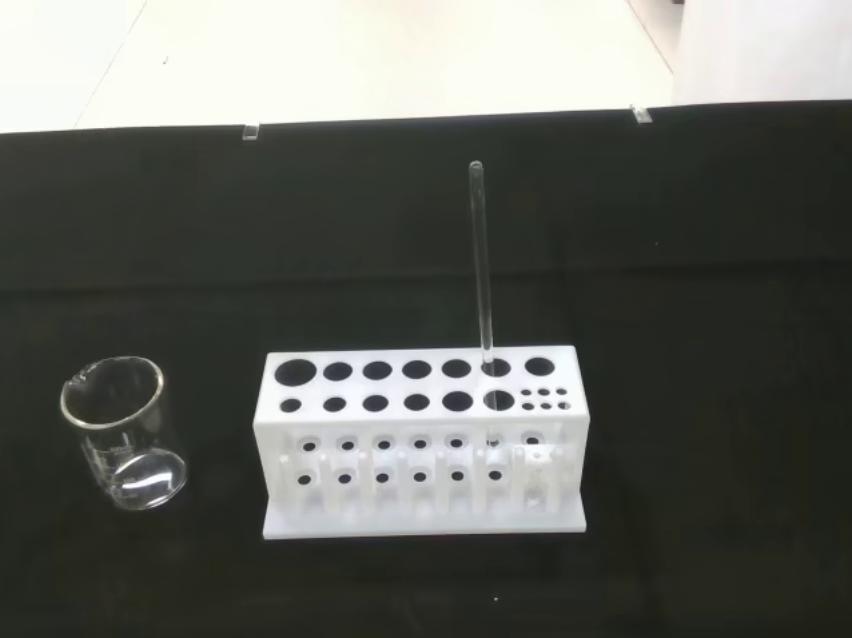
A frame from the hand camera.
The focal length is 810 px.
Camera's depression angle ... 41 deg
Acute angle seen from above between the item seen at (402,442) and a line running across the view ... 0 deg
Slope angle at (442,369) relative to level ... 2 deg
